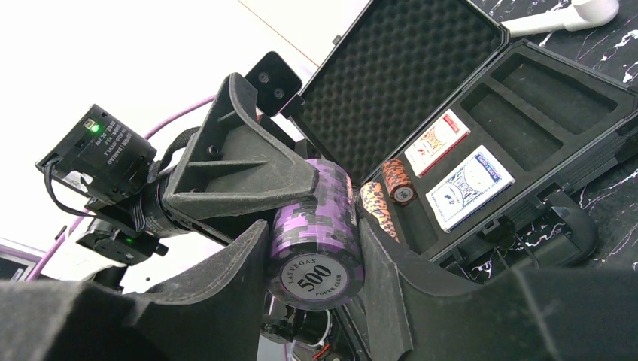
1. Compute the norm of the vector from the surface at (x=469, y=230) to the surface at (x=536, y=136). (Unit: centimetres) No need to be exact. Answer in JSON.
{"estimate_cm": 13}
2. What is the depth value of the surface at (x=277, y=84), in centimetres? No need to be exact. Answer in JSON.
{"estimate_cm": 27}
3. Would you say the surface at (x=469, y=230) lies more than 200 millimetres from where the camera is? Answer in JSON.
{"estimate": true}
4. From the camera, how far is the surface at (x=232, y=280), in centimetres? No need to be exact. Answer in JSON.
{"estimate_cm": 8}
